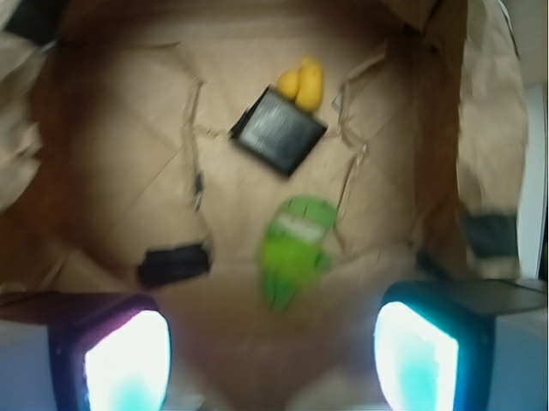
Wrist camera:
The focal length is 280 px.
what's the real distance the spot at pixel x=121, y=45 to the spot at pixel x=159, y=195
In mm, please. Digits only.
105

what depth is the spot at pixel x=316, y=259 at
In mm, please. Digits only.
178

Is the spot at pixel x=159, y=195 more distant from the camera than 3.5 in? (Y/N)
Y

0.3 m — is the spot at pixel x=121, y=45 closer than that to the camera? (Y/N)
Y

